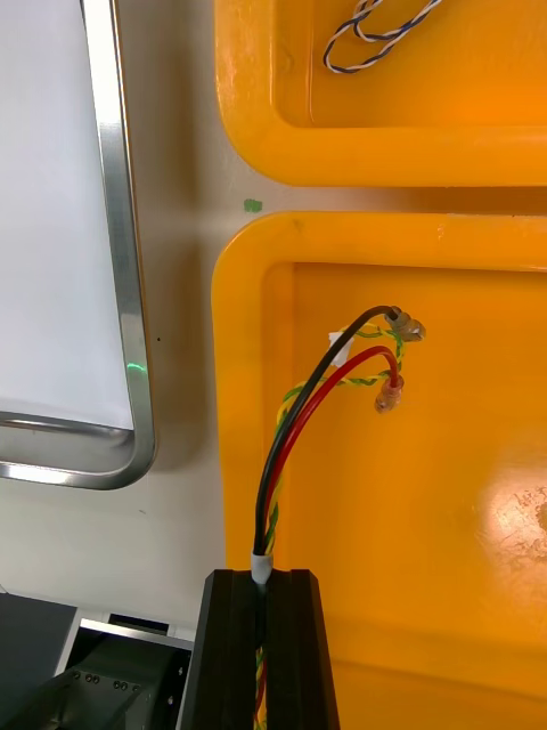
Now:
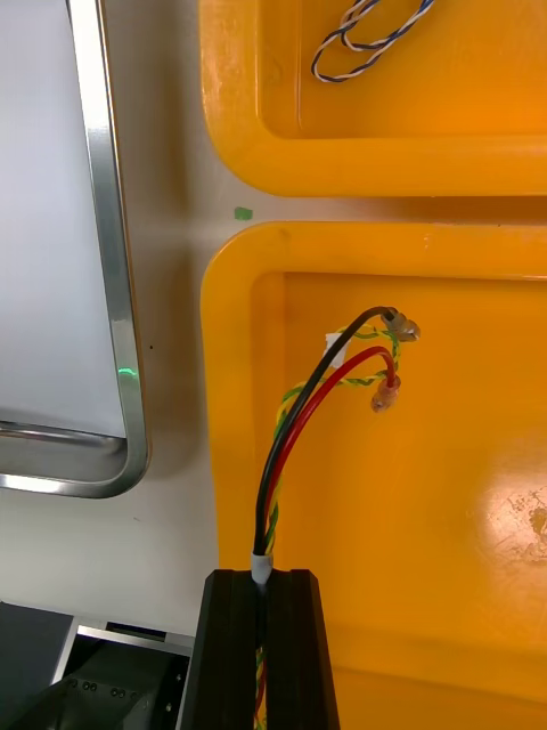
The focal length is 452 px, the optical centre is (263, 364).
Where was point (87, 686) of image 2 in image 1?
[89, 678]
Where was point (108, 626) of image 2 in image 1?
[111, 619]
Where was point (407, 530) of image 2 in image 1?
[413, 525]
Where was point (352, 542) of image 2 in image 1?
[358, 536]
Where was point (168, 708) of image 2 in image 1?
[169, 701]
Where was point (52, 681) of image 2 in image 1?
[55, 673]
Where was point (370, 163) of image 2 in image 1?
[384, 153]
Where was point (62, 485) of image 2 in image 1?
[67, 476]
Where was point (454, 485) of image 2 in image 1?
[460, 480]
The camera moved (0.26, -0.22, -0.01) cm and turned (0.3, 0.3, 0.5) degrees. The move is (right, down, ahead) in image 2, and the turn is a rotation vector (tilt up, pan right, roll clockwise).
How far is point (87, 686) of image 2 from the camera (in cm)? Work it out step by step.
Match in image 1: (89, 678)
Lens distortion: small
With the camera's turn undone = (89, 678) rotated by (-0.3, -0.3, -0.5) degrees = (88, 684)
Disparity in y = 684 - 686 = -2 px, too small to triangulate
Depth ≈ 50.6 cm
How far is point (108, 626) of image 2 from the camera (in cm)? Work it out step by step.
Match in image 1: (111, 619)
Lens distortion: small
With the camera's turn undone = (111, 619) rotated by (-0.3, -0.3, -0.5) degrees = (110, 624)
Disparity in x = 110 - 108 = 2 px, too small to triangulate
Depth ≈ 57.7 cm
